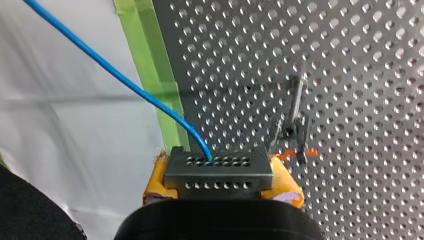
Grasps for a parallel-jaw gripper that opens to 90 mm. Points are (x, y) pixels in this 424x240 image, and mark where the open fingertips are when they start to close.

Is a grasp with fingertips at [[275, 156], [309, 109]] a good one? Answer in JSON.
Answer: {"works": true}

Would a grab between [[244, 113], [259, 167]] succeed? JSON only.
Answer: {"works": false, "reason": "misses"}

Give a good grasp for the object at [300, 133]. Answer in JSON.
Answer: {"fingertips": [[249, 140], [336, 136]]}

